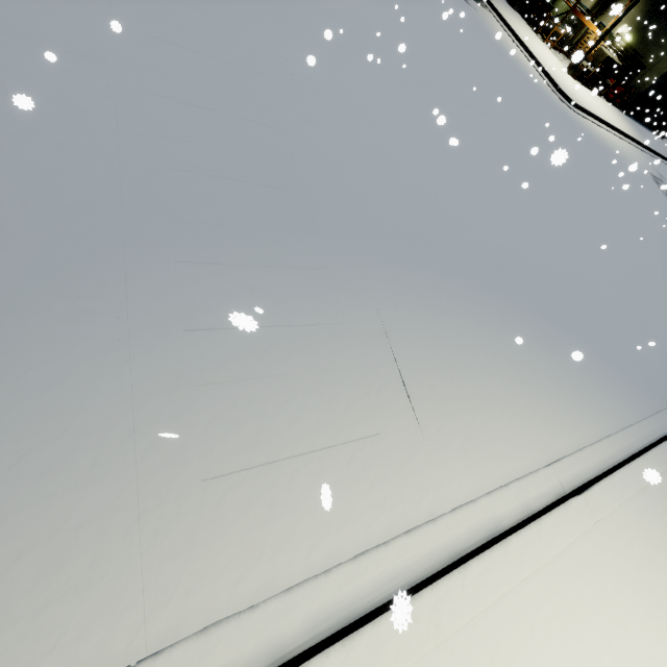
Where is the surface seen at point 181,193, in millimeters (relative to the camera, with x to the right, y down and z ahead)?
(-1821, -1683, 4004)

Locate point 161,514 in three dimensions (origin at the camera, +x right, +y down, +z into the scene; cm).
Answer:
(-132, 139, 255)

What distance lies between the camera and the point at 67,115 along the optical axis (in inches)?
149

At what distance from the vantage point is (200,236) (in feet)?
12.7

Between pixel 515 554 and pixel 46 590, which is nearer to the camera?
pixel 46 590

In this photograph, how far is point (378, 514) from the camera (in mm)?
3318

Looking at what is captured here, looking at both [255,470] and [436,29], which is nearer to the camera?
[255,470]

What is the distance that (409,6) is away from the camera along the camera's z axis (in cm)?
1271

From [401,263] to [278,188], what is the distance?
7.13 feet

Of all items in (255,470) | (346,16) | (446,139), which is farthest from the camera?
(346,16)

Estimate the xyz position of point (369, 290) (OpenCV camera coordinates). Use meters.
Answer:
(0.51, -0.61, 4.69)

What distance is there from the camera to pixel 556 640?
3.26 meters

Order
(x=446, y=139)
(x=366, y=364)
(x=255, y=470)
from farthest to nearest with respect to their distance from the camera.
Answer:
(x=446, y=139) → (x=366, y=364) → (x=255, y=470)

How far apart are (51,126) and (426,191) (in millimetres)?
5904

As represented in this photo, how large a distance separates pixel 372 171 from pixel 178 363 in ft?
16.4

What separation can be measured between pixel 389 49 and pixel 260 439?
11435 mm

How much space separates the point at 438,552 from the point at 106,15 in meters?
8.24

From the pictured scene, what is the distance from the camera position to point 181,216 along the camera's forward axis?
3859 mm

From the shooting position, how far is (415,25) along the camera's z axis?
11.9m

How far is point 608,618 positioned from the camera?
3652 mm

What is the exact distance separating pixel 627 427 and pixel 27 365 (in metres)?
8.52

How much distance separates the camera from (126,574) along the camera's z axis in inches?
91.6

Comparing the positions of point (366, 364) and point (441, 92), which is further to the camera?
point (441, 92)
